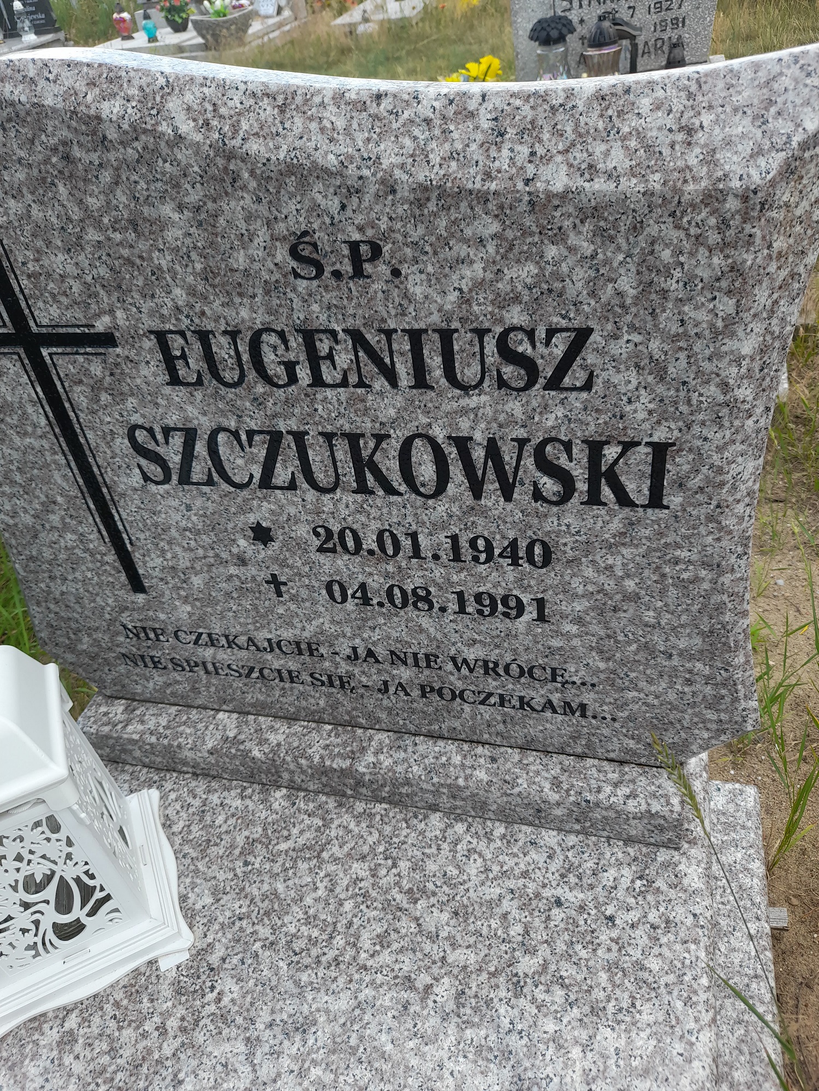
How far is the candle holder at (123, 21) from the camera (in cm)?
501.3
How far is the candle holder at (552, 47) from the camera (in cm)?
253.0
